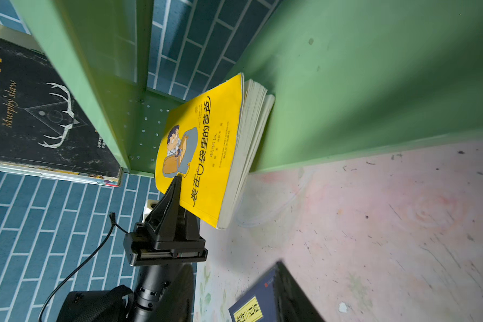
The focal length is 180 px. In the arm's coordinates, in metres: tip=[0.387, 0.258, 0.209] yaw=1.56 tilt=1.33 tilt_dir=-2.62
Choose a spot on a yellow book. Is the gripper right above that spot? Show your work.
Yellow book: at (213, 129)
Spot straight below the gripper: (415, 273)
Offset right in the picture ≈ -0.060 m
Offset up in the picture ≈ 0.140 m
Picture right, in the arm's axes = (cos(yaw), sin(yaw)) = (cos(1.56), sin(1.56)) = (0.011, 1.000)
Picture up, in the arm's axes = (-sin(yaw), cos(yaw)) = (-1.000, 0.011)
Move = offset right · picture right + offset up · picture up = -0.060 · (0.011, 1.000) + 0.140 · (-1.000, 0.011) = (-0.141, -0.058) m
Goal = tip + move = (0.387, 0.258) + (-0.141, -0.058) = (0.246, 0.200) m
Distance to move = √((-0.141)² + (-0.058)²) = 0.152 m
Lined up (within 0.02 m)? 0.152 ≥ 0.02, so no
